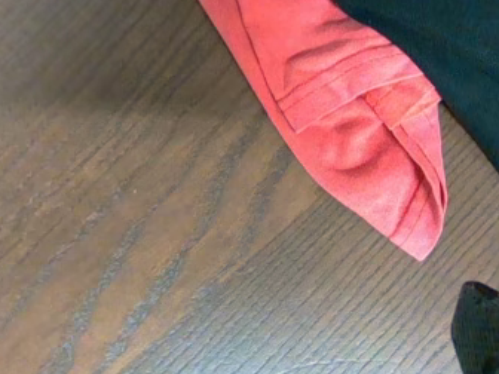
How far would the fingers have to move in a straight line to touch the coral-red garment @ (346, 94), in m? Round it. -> 0.14m
